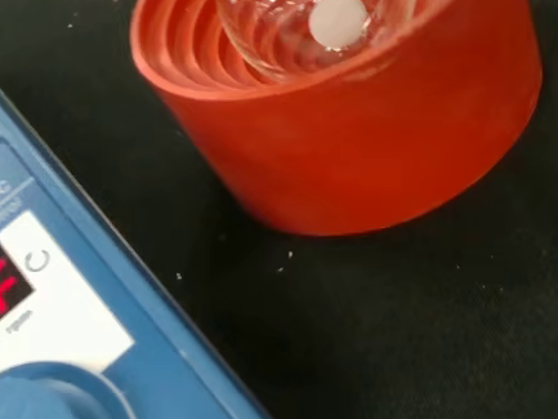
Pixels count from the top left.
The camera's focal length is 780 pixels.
The camera sees the point at (343, 117) at a depth of 16.4 centimeters.
The point at (370, 88) has a depth from the camera of 15.9 centimeters.
Comparing how far the point at (27, 61) and the point at (320, 310) are from the camera, the nearer is the point at (320, 310).
The distance from the camera to the point at (74, 245) comes out to 15.6 centimeters.
A string stretched from the point at (320, 310) to the point at (370, 88) would measure 5.4 centimeters.
